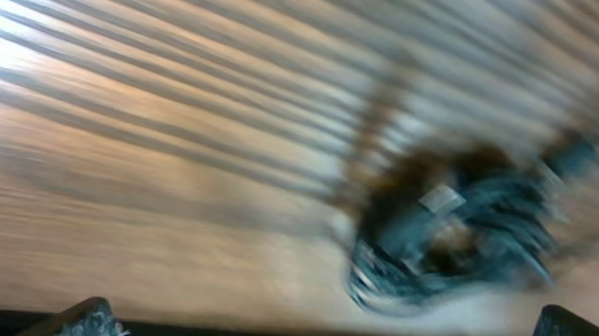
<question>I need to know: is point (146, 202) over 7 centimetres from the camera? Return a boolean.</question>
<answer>true</answer>
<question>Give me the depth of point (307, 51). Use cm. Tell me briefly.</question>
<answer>Close to 13.2 centimetres.</answer>
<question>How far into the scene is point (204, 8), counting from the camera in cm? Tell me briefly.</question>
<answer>12.1 centimetres, roughly.</answer>
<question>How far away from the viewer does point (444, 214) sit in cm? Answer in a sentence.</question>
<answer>That's 18.6 centimetres.</answer>
